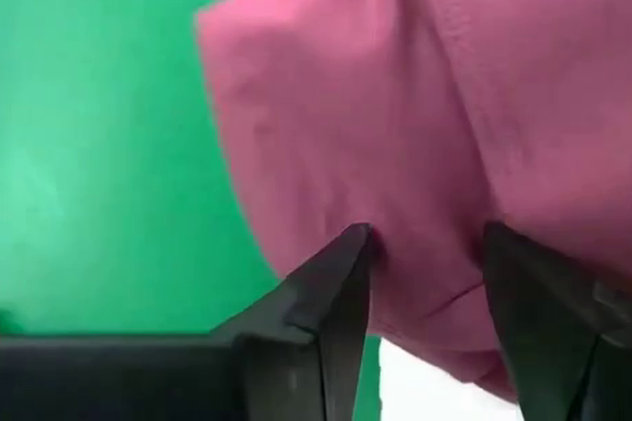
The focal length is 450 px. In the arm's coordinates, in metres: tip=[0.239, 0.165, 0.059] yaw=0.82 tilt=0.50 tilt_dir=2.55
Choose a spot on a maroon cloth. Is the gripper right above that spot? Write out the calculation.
Maroon cloth: pixel (590, 107)
Spot straight below the gripper: (424, 251)
Offset right in the picture ~ 0.036 m
Offset up in the picture ~ 0.032 m
Picture right, in the arm's axes = (cos(yaw), sin(yaw)) = (cos(0.82), sin(0.82)) = (0.682, 0.731)
Picture up, in the arm's axes = (-sin(yaw), cos(yaw)) = (-0.731, 0.682)
Move = offset right * picture right + offset up * picture up = 0.036 * (0.682, 0.731) + 0.032 * (-0.731, 0.682) = (0.001, 0.048) m
Goal = tip + move = (0.239, 0.165) + (0.001, 0.048) = (0.240, 0.213) m
Length of the move = sqrt(0.001**2 + 0.048**2) = 0.048 m
Lined up (within 0.02 m)? 0.048 >= 0.02, so no
